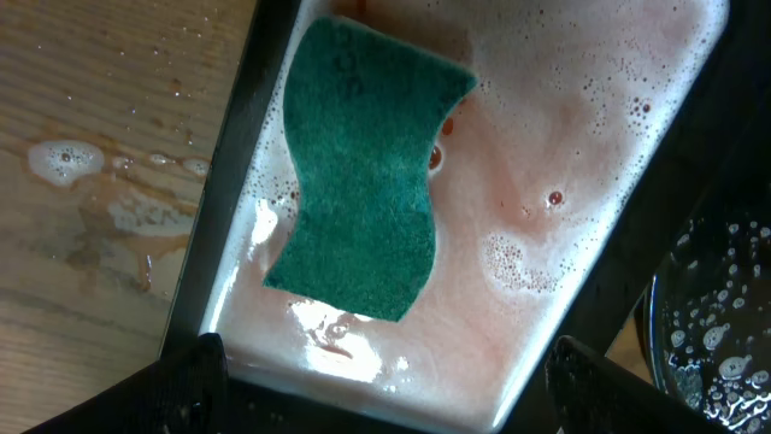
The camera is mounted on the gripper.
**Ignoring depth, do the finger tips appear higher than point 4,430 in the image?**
yes

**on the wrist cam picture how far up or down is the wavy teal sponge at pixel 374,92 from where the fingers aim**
up: 4.8 cm

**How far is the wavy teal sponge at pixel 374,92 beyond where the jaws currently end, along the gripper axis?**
roughly 9.2 cm

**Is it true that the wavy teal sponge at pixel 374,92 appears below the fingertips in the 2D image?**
no

